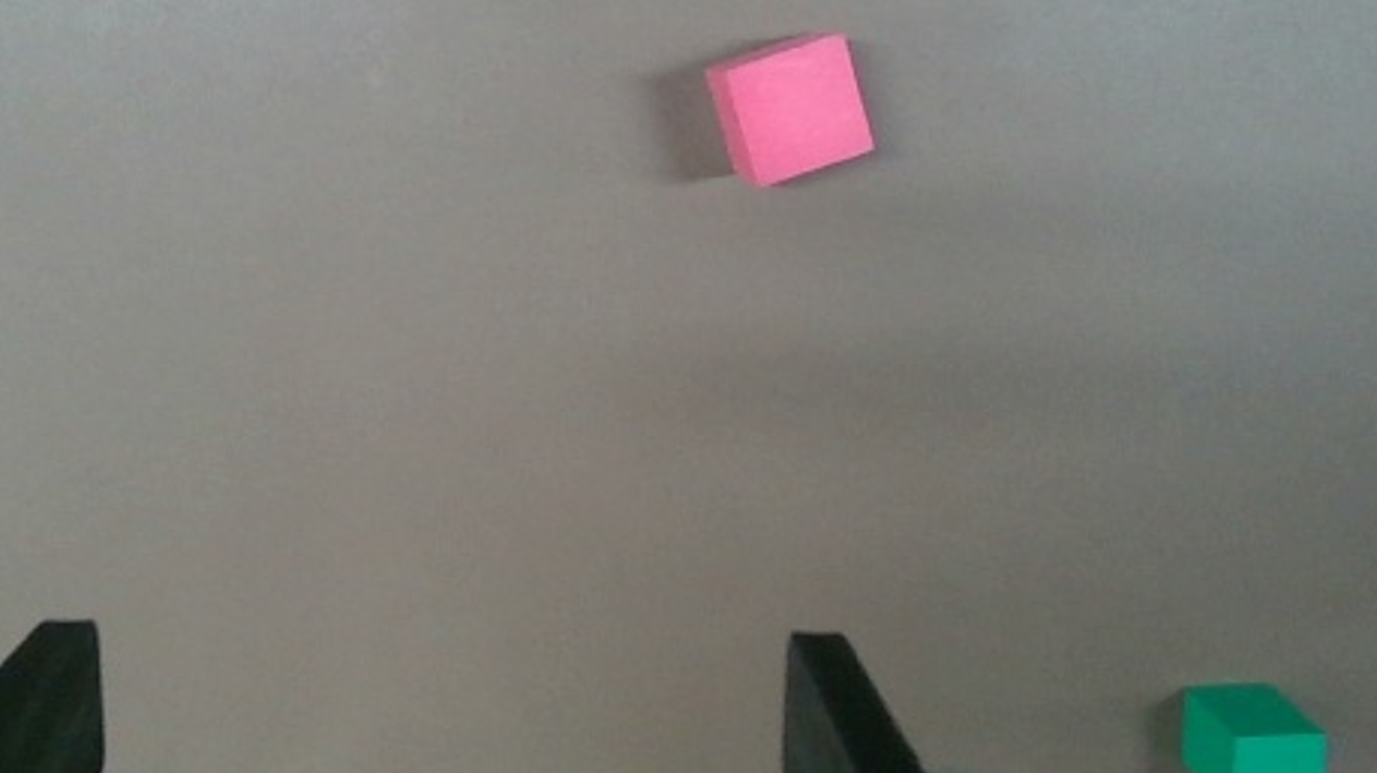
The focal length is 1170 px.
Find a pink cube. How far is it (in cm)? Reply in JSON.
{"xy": [792, 109], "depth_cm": 56.5}
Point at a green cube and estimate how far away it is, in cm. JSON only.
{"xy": [1252, 747], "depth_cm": 63.1}
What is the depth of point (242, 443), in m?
0.661
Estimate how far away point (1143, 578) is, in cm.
66.8
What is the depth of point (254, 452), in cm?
66.2
